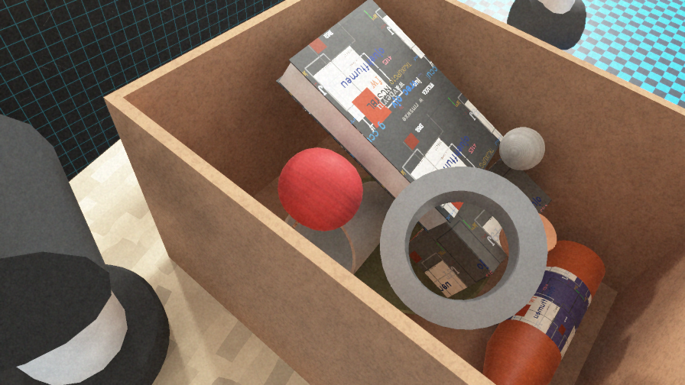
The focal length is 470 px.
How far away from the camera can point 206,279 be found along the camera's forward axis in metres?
0.445

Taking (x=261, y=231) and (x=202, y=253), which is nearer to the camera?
(x=261, y=231)

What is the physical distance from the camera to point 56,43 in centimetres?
70.7

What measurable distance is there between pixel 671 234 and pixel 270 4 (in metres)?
0.877

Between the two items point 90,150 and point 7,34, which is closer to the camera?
point 7,34

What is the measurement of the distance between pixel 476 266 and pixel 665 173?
180 millimetres

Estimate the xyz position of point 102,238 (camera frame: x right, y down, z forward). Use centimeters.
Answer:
(-25.6, 4.9, 50.3)

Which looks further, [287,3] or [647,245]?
[647,245]

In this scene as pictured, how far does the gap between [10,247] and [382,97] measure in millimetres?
277

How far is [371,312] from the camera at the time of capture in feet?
0.816

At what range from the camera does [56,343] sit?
0.972 feet

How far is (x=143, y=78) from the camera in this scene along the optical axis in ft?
1.109

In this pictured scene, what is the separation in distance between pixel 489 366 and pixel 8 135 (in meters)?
0.402

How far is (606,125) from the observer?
1.351 ft

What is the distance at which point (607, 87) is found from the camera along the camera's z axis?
392 millimetres

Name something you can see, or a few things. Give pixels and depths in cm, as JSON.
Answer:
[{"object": "ball", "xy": [521, 148], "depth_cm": 41.7}, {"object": "book", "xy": [388, 105], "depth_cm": 39.4}]

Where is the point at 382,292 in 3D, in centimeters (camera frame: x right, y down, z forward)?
(4.0, 10.1, 47.3)

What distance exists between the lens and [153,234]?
0.511 meters
